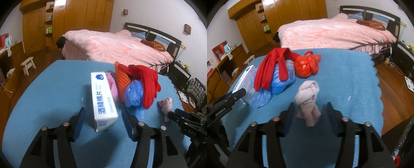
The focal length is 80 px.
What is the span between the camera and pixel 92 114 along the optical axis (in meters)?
0.155

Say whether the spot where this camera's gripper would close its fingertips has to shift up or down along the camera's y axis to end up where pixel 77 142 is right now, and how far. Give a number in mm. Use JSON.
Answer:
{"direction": "down", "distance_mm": 59}

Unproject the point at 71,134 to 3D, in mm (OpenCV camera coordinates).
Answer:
(-30, 44, 60)

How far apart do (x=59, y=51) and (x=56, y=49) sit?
0.274 metres

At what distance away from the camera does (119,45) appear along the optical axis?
0.504m

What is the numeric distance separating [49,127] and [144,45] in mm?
1362

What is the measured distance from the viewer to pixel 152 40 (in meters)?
1.479

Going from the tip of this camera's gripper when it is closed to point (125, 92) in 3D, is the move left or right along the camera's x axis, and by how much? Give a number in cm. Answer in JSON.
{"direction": "right", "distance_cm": 4.2}

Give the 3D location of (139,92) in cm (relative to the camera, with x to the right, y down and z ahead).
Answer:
(6.7, 0.7, 13.5)

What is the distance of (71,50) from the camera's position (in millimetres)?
813

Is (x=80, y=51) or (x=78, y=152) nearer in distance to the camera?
(x=78, y=152)

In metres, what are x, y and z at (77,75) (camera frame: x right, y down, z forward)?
(-0.085, -0.040, 0.243)

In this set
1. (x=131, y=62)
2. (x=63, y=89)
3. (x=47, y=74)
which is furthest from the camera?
(x=131, y=62)

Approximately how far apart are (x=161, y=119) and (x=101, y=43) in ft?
1.646

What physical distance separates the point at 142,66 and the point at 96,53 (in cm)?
30.6

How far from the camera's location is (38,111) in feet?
0.434

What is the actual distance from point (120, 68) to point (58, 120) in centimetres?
19.3

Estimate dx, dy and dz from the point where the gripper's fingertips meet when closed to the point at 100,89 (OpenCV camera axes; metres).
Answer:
(-0.006, -0.032, 0.002)

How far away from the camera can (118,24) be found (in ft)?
7.524

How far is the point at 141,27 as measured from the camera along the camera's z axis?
5.409 ft

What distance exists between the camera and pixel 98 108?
10.7cm

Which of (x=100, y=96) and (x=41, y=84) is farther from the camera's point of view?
(x=41, y=84)

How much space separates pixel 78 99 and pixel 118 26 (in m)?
3.308

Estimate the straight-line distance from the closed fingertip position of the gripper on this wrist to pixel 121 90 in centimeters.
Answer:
6.2

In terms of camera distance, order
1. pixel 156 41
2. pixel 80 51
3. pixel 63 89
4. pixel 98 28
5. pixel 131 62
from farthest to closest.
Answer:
pixel 98 28 > pixel 156 41 > pixel 80 51 > pixel 131 62 > pixel 63 89

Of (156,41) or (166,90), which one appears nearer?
(166,90)

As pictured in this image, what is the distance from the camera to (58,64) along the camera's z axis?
0.293 m
